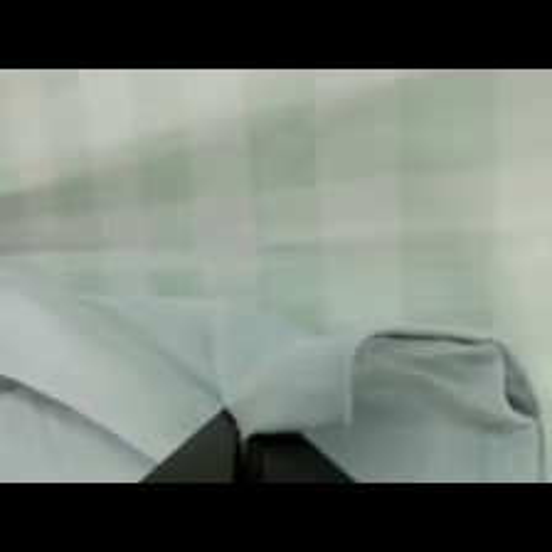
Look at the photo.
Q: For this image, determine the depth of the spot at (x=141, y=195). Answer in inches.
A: 13.6
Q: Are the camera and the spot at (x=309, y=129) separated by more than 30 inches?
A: no
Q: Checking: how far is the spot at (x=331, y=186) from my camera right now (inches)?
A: 10.8
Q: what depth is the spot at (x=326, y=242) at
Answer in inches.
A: 11.1
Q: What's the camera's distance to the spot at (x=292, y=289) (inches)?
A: 11.8
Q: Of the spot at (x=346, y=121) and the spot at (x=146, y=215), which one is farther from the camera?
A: spot at (x=146, y=215)
